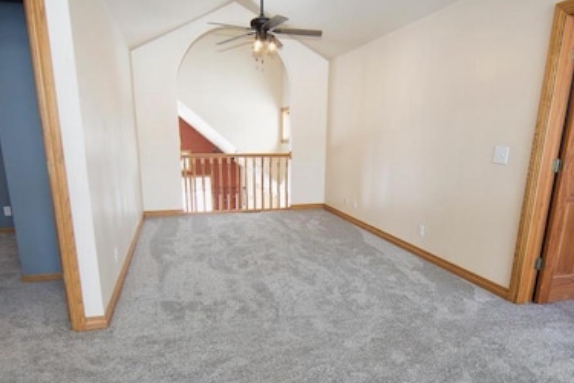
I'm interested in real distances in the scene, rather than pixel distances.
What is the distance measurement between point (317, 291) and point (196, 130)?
27.8ft

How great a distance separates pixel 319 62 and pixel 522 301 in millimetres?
4663

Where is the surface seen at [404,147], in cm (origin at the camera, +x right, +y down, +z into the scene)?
(130, -45, 451)

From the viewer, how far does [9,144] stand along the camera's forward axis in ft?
10.7

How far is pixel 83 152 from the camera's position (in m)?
2.47

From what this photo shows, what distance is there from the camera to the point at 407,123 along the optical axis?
447cm

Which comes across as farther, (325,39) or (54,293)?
(325,39)

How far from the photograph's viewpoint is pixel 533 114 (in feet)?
9.90

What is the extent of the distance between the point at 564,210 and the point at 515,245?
1.36 ft

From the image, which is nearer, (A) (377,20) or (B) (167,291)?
(B) (167,291)

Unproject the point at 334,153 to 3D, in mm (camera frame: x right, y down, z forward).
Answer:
(742, -547, 6402)

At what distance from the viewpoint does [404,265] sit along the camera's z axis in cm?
391

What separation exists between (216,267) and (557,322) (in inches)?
112

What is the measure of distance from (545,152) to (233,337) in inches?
101

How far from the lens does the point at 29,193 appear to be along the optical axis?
11.1 feet

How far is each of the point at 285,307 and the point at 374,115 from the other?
10.1 feet

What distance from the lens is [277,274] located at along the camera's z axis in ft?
11.9

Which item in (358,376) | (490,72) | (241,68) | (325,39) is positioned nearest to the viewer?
(358,376)

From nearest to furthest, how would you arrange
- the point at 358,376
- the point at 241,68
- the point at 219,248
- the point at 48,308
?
the point at 358,376, the point at 48,308, the point at 219,248, the point at 241,68

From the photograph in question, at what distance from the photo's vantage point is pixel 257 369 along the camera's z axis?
7.02 feet

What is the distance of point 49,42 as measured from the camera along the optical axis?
2.33m

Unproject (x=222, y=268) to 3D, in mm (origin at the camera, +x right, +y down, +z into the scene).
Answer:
(-628, 770, 3793)

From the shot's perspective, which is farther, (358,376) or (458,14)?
(458,14)
